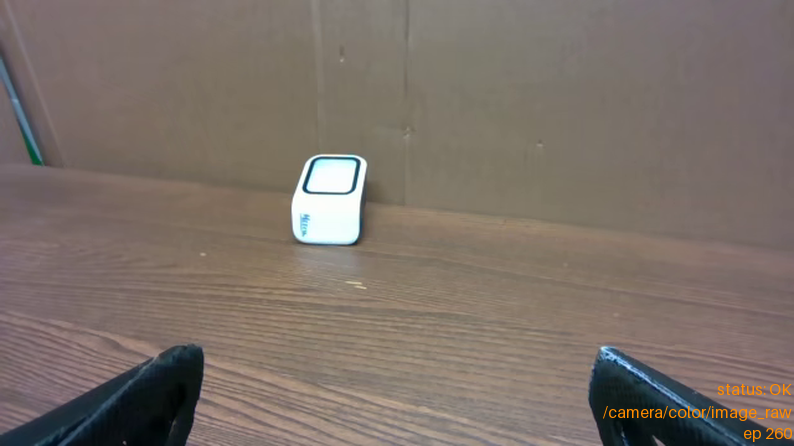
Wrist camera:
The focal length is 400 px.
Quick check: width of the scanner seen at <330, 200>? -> 93 mm
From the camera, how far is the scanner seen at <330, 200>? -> 523 mm
